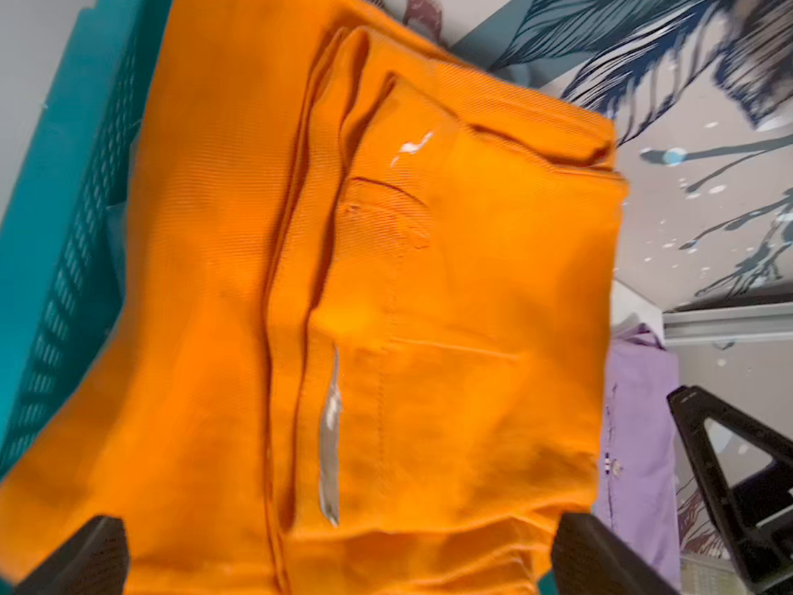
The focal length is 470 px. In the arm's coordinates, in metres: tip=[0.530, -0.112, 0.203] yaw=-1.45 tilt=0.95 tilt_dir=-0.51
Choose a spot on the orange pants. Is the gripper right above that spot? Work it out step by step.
Orange pants: at (443, 326)
Going straight down, the gripper lands at: (181, 477)
Error right in the image ~ 0.118 m
Error up in the image ~ 0.055 m
Image right, in the arm's axes = (cos(yaw), sin(yaw)) = (cos(-1.45), sin(-1.45)) = (0.121, -0.993)
Image up, in the arm's axes = (-sin(yaw), cos(yaw)) = (0.993, 0.121)
Move = error right * image right + error up * image up = 0.118 * (0.121, -0.993) + 0.055 * (0.993, 0.121) = (0.069, -0.111) m
New position = tip + move = (0.530, -0.112) + (0.069, -0.111) = (0.599, -0.223) m
Length of the move = sqrt(0.069**2 + (-0.111)**2) = 0.131 m
Lined up (within 0.02 m)? 0.131 >= 0.02, so no
